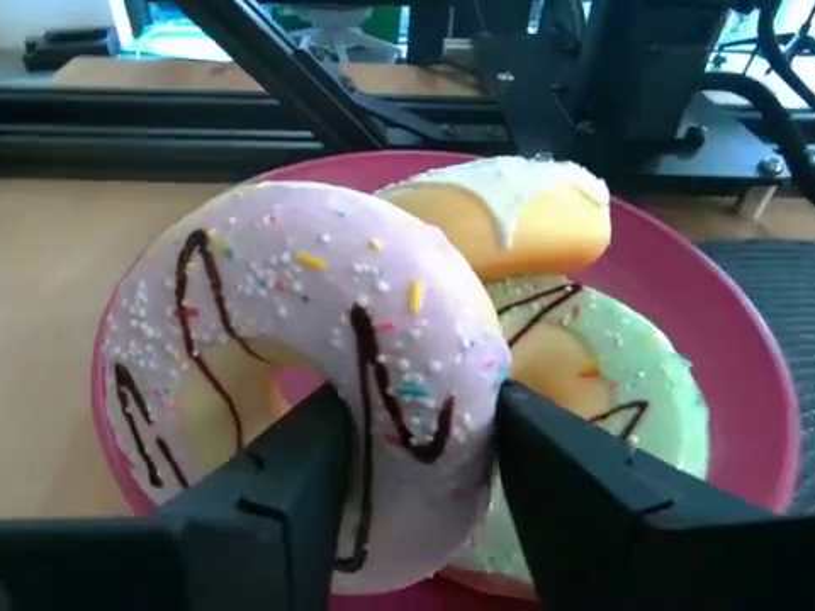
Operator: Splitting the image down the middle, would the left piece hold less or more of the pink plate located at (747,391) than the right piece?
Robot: less
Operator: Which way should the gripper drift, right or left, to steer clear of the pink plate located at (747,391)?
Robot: left
